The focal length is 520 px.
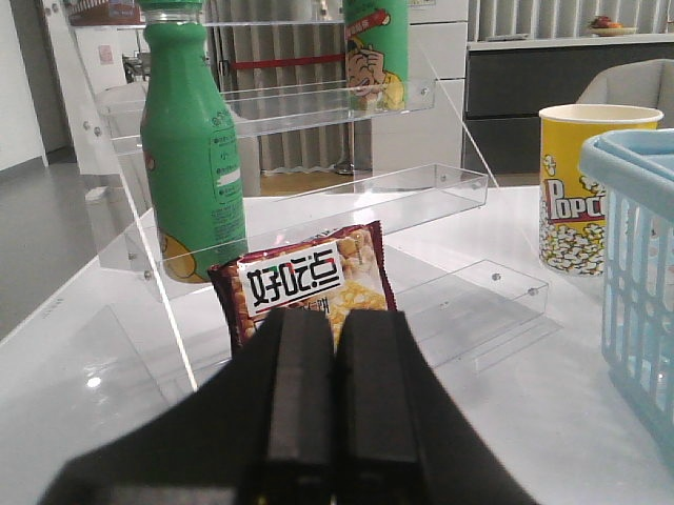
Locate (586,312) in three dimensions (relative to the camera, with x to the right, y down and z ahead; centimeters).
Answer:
(24.6, 8.3, 51.5)

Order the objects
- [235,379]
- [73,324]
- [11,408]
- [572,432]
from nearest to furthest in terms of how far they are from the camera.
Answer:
[235,379] < [572,432] < [11,408] < [73,324]

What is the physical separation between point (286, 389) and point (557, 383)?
391 millimetres

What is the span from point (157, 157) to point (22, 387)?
247mm

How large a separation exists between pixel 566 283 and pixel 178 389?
1.367 ft

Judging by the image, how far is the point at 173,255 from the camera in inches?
14.89

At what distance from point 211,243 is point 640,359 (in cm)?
31.3

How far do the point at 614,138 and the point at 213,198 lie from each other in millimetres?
300

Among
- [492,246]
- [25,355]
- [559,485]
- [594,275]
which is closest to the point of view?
[559,485]

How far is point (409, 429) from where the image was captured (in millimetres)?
74

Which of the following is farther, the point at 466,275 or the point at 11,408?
the point at 466,275

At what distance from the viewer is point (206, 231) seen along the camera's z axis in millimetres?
372

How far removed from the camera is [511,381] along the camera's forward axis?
0.421 m

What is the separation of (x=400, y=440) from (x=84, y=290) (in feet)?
2.034

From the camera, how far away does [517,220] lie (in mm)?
760

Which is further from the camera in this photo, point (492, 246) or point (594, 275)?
point (492, 246)

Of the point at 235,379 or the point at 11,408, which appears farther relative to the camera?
the point at 11,408

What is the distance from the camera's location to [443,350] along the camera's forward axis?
1.519 ft

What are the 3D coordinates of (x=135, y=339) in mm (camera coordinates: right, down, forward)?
(-198, 108, 507)

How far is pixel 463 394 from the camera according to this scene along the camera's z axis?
40.8 centimetres

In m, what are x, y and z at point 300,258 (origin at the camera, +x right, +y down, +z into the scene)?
(-0.027, 0.021, 0.372)

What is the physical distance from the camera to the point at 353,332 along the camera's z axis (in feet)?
0.330

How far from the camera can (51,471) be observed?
13.78 inches
